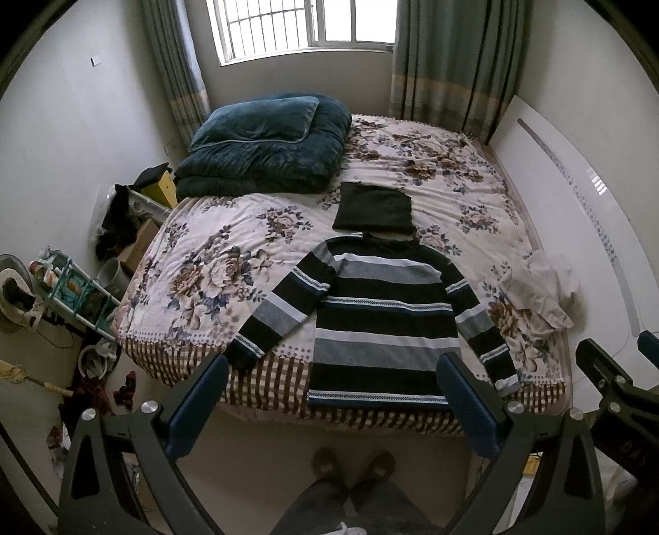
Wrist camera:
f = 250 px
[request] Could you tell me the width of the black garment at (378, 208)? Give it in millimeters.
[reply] Probably around 287 millimeters.
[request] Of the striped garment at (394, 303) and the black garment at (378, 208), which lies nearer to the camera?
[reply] That's the striped garment.
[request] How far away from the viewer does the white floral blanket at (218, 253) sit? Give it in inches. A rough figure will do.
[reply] Close to 36 inches.
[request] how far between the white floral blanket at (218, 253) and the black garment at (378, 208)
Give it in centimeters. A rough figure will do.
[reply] Roughly 65 centimeters.
